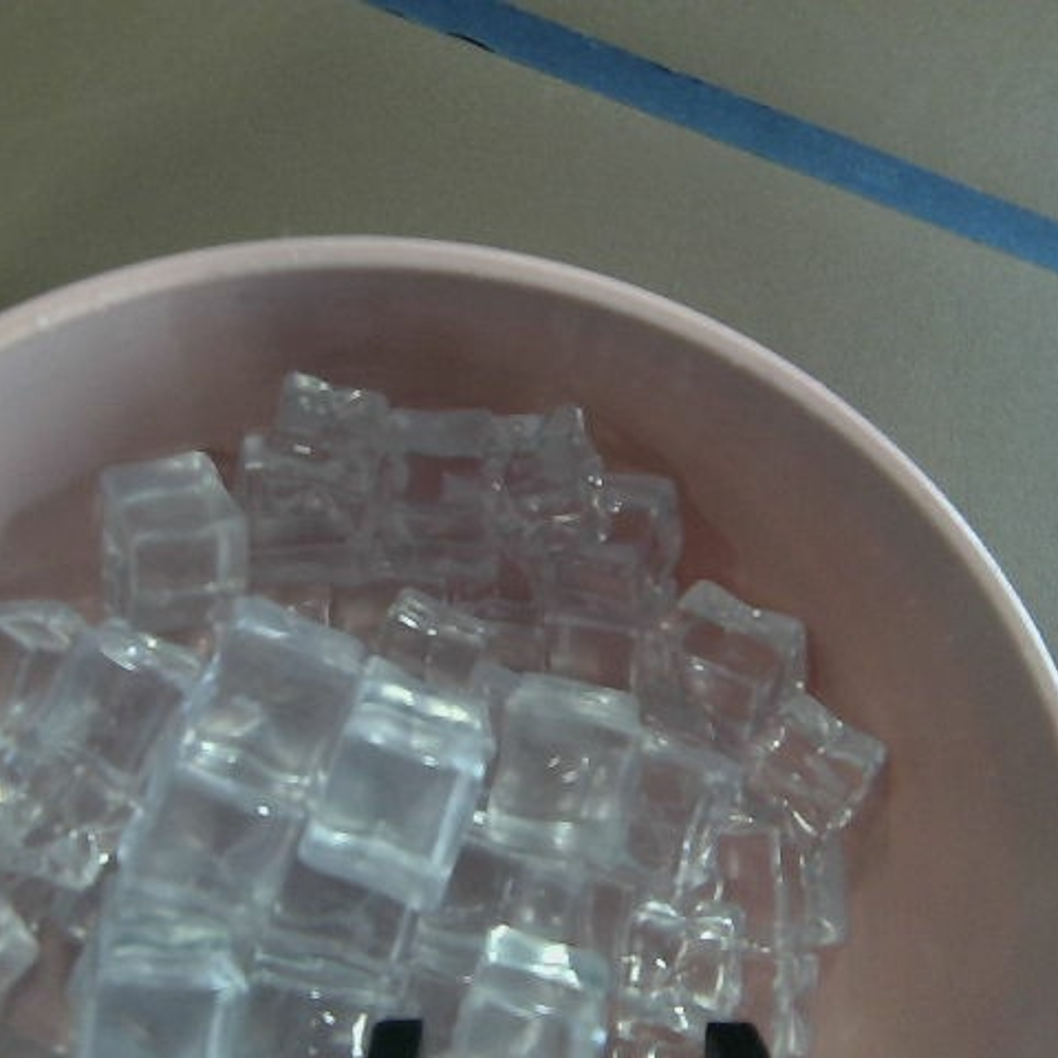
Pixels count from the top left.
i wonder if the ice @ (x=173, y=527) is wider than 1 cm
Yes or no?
Yes.
